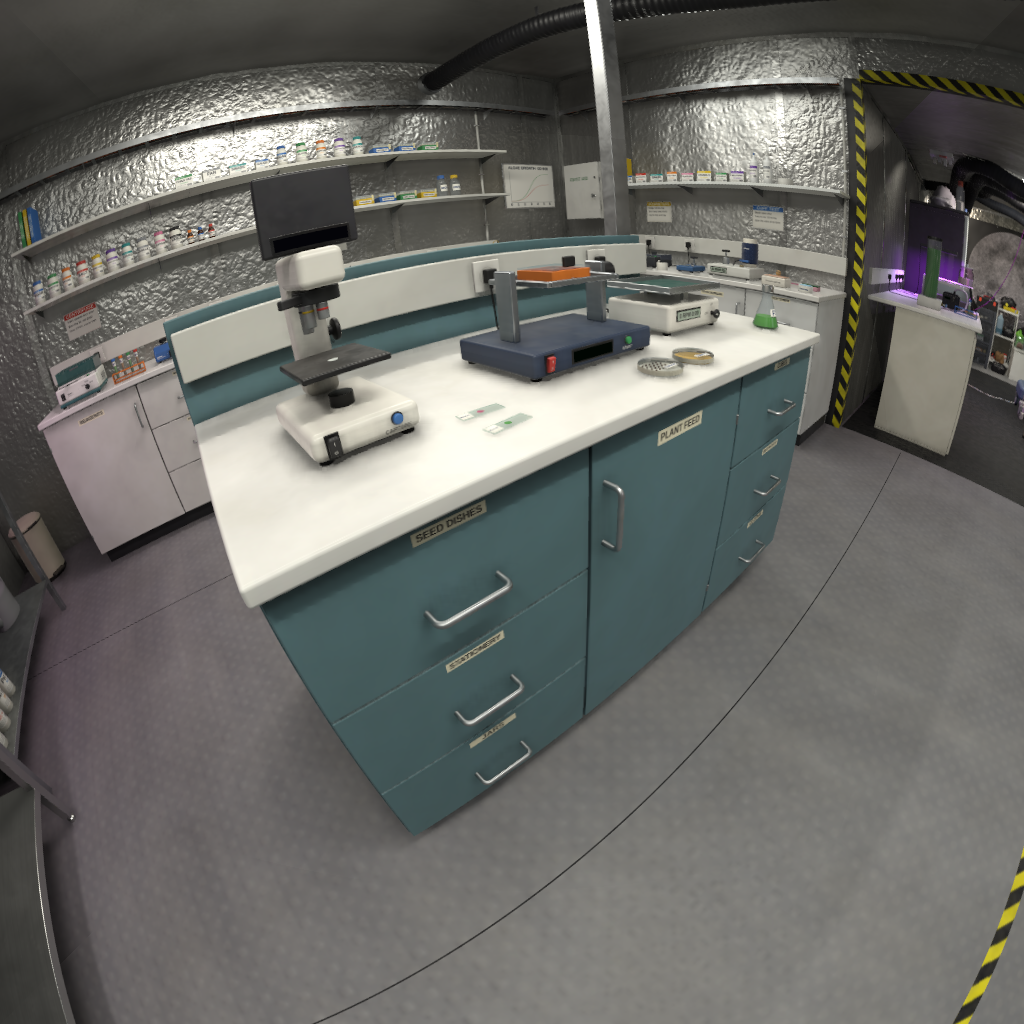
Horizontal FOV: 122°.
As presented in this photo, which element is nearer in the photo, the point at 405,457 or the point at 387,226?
the point at 405,457

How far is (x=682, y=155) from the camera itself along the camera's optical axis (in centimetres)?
250.7

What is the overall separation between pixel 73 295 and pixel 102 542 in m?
1.377

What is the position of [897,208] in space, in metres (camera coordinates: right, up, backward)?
(3.069, 2.416, -2.410)

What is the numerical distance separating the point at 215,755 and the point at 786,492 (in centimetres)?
247.4

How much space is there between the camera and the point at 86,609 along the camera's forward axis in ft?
5.444

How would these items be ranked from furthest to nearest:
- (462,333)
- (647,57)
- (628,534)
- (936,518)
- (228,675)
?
1. (647,57)
2. (936,518)
3. (228,675)
4. (462,333)
5. (628,534)

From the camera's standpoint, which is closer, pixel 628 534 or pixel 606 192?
pixel 628 534

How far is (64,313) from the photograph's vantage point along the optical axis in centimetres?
168.5

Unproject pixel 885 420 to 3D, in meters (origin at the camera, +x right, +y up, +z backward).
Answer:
(2.448, 0.600, -2.458)

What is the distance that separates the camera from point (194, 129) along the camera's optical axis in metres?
1.647

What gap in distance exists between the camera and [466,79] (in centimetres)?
248.7

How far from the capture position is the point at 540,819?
966mm

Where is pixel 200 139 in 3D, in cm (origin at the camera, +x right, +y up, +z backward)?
(-176.8, 211.4, -174.1)

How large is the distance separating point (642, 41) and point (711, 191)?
1177 mm

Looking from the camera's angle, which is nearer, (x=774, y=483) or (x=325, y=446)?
(x=325, y=446)

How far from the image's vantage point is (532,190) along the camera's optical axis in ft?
10.617

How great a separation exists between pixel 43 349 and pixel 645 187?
397.8cm

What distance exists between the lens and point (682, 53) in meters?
2.025

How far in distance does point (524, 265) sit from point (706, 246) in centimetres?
222.6

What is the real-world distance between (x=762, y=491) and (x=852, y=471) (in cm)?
135.0

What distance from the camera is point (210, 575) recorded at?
6.031 ft

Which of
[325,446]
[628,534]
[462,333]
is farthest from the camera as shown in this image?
[462,333]
